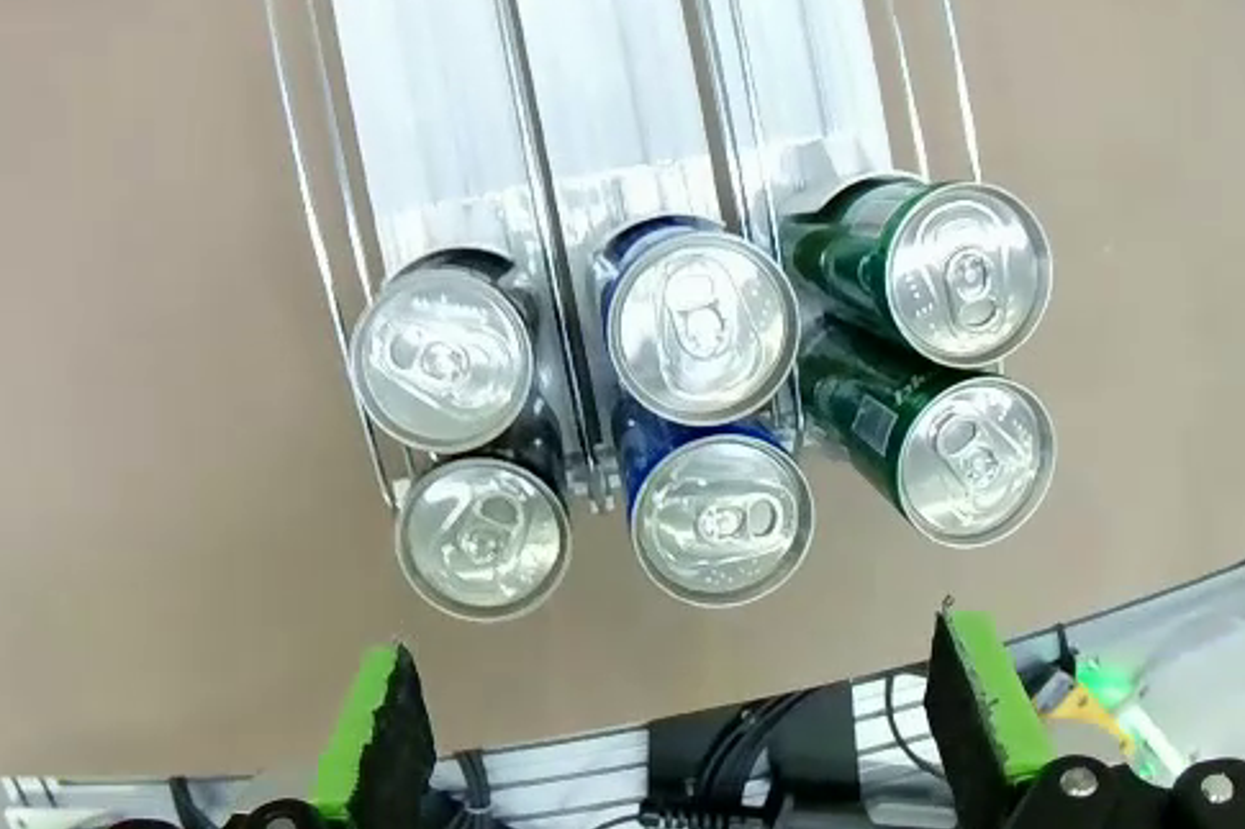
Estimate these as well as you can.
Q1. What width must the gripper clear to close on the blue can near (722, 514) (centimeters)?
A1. 5.2 cm

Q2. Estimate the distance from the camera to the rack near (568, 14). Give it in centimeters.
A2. 34.9 cm

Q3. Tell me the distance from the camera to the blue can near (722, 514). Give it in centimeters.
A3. 25.3 cm

